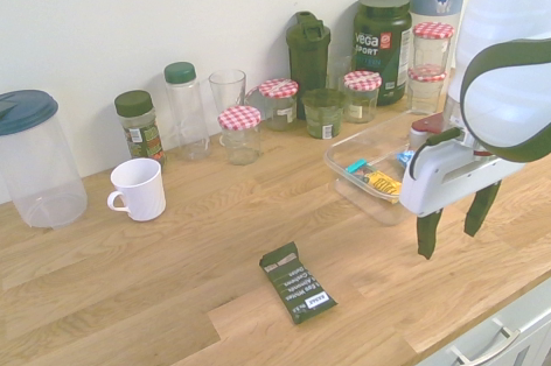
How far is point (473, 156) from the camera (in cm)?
52.0
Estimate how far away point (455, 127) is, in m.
0.51
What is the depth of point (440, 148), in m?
0.51
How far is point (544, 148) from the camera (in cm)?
35.7
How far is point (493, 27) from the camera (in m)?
0.44
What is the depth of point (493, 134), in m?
0.38
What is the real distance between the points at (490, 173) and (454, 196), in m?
0.06
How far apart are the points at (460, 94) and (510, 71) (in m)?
0.14
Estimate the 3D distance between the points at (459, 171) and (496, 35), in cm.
15.6
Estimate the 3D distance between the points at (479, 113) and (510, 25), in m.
0.12
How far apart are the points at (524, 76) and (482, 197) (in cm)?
29.7
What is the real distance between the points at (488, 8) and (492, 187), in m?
0.25
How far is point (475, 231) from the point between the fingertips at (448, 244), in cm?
4.3
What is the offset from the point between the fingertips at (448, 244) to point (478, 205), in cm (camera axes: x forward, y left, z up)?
-1.3, -3.4, 5.4
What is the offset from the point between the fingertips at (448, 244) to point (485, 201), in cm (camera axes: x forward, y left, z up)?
-2.5, -3.8, 6.1
